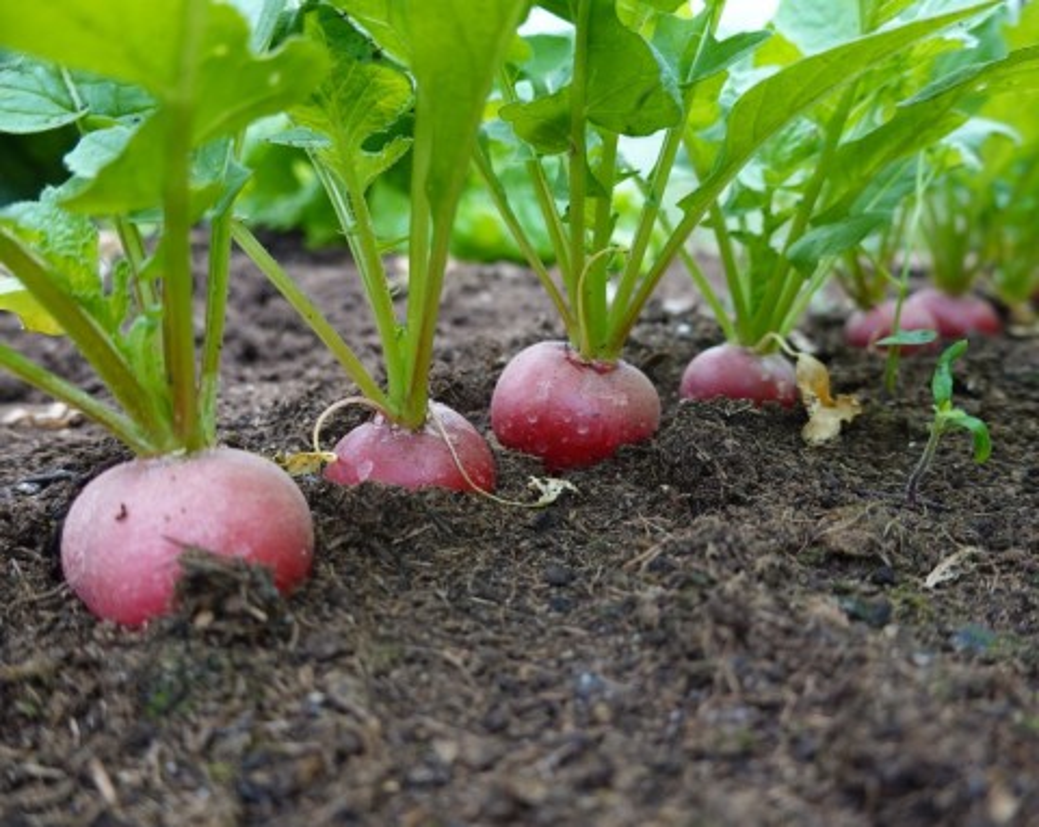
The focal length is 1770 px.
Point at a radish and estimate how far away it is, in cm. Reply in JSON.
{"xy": [180, 520], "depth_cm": 27.9}
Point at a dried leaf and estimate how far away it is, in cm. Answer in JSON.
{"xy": [821, 401], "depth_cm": 36.6}
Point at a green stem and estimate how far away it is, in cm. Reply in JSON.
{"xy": [804, 213], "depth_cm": 36.8}
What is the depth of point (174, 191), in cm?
26.5
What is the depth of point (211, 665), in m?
0.27
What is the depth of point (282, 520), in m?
0.28
